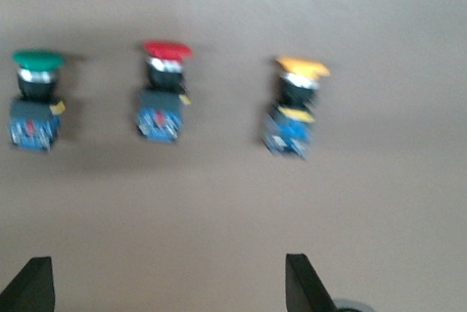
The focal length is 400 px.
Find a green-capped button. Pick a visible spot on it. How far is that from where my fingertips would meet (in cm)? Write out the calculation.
Where the fingertips would meet: pixel (169, 262), depth ≈ 16.4 cm
Green-capped button: pixel (37, 60), depth ≈ 30.6 cm
Ahead = object depth - fingertip depth = 30.6 - 16.4 = 14.2 cm
Right of the fingertips ≈ -11.2 cm
Down from the fingertips ≈ -10.4 cm
Distance = sqrt(ahead^2 + right^2 + down^2) = sqrt(14.2^2 + (-11.2)^2 + (-10.4)^2) = 20.9 cm
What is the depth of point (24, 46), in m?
0.329
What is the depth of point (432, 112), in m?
0.356
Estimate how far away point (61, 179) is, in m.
0.360
